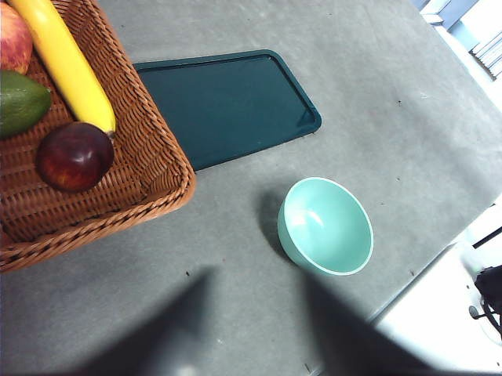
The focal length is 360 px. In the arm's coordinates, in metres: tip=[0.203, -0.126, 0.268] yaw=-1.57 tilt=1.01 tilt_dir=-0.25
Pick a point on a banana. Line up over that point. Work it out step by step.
Banana: at (67, 66)
Where the gripper would land: (155, 372)
Error right in the picture ≈ -0.139 m
Error up in the picture ≈ 0.262 m
Picture right, in the arm's axes = (cos(yaw), sin(yaw)) = (cos(-1.57), sin(-1.57)) = (0.001, -1.000)
Picture up, in the arm's axes = (-sin(yaw), cos(yaw)) = (1.000, 0.001)
Move = error right · picture right + error up · picture up = -0.139 · (0.001, -1.000) + 0.262 · (1.000, 0.001) = (0.262, 0.139) m
New position = tip + move = (0.203, -0.126) + (0.262, 0.139) = (0.465, 0.013) m
Distance to move = √(0.262² + 0.139²) = 0.297 m
Lined up already (within 0.02 m)? 0.297 ≥ 0.02, so no
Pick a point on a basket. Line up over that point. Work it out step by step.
Basket: at (150, 168)
Where the gripper would land: (155, 372)
Error right in the picture ≈ -0.041 m
Error up in the picture ≈ 0.184 m
Picture right, in the arm's axes = (cos(yaw), sin(yaw)) = (cos(-1.57), sin(-1.57)) = (0.001, -1.000)
Picture up, in the arm's axes = (-sin(yaw), cos(yaw)) = (1.000, 0.001)
Move = error right · picture right + error up · picture up = -0.041 · (0.001, -1.000) + 0.184 · (1.000, 0.001) = (0.184, 0.041) m
New position = tip + move = (0.203, -0.126) + (0.184, 0.041) = (0.387, -0.085) m
Distance to move = √(0.184² + 0.041²) = 0.189 m
Lined up already (within 0.02 m)? 0.189 ≥ 0.02, so no
